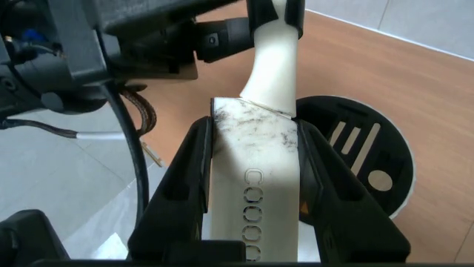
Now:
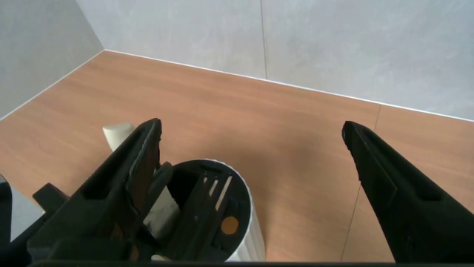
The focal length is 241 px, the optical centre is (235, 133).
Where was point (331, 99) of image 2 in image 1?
[467, 63]
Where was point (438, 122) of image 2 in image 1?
out of view
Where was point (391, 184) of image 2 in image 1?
on the gripper
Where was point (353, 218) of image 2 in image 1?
out of view
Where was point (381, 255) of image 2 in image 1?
out of view
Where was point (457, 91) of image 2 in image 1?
out of view
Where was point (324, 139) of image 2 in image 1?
[446, 110]
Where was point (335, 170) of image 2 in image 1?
[457, 149]
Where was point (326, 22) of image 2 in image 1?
out of view
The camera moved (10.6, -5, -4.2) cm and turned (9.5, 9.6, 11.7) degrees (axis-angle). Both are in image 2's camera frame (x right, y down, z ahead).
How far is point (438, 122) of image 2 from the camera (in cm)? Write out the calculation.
Match in image 1: out of view, so can't triangulate
Depth by eye ≈ 52.7 cm
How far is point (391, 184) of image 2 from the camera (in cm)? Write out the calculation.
Match in image 1: it moves with the camera, so can't triangulate
Depth by eye ≈ 8.6 cm
